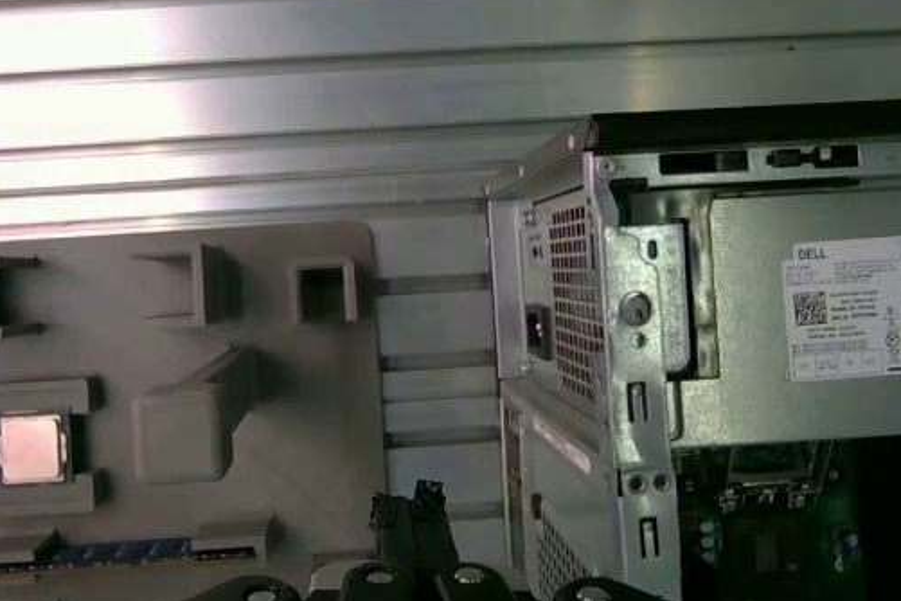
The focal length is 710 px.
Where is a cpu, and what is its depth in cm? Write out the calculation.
Pixel: (33, 447)
Edges: (33, 414), (33, 484)
Size in pixels = 484 - 414 = 70 px
Actual size: about 3.5 cm
Distance from the camera = focal length * actual size / size in pixels = 710 * 3.5 / 70 = 35.5 cm
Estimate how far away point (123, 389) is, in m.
0.36
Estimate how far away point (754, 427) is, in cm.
21.7
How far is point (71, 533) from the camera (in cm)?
36.0
